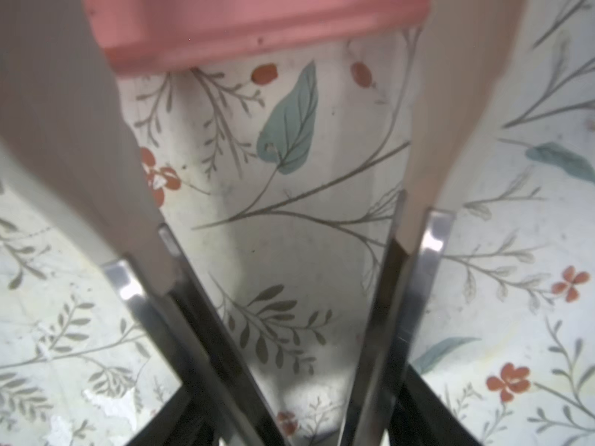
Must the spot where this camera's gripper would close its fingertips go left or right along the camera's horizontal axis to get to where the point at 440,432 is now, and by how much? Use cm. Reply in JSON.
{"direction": "right", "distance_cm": 3.0}

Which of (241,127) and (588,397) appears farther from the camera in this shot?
(588,397)

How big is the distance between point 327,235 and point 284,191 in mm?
21

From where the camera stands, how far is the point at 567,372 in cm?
10.5

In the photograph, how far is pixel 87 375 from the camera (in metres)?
0.10

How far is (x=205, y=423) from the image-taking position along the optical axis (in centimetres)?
6.3

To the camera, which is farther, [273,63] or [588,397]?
[588,397]

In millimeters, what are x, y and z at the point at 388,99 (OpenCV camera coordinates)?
(30, -38, 81)

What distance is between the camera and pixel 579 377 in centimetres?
10.5

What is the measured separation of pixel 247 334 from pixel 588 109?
0.14 metres

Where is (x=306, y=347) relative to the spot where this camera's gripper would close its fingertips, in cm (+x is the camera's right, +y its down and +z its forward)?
(-0.1, -0.4, 0.3)

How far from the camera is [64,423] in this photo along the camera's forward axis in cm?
10.2

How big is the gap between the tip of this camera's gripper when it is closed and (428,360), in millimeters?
50

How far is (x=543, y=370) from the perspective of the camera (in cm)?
10.4

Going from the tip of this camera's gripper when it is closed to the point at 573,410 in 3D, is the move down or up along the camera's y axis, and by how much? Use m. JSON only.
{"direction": "down", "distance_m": 0.030}

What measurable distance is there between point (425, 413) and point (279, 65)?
102 mm

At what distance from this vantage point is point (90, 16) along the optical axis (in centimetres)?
7.2

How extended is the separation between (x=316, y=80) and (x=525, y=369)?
139mm

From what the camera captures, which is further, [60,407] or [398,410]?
[60,407]

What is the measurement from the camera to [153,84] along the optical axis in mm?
78

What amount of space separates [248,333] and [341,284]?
0.130ft

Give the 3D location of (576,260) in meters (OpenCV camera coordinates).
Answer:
(0.111, 0.014, 0.094)

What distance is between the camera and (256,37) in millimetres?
63

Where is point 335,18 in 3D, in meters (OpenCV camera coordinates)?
(0.011, -0.056, 0.072)

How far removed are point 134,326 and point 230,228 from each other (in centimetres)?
5.0
